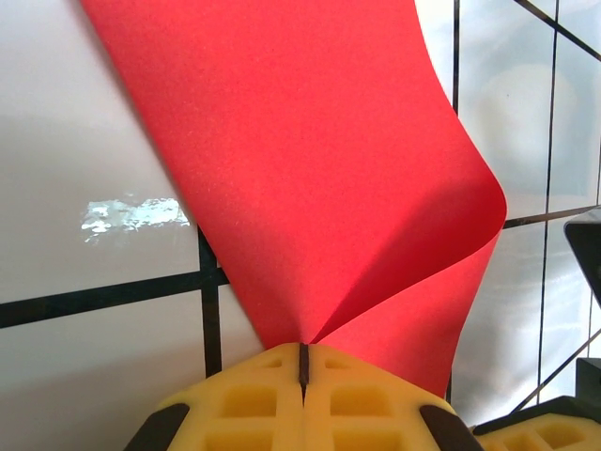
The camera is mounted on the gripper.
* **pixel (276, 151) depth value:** 87 millimeters.
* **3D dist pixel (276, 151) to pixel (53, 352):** 59 millimeters.
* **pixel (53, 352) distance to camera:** 63 millimeters.
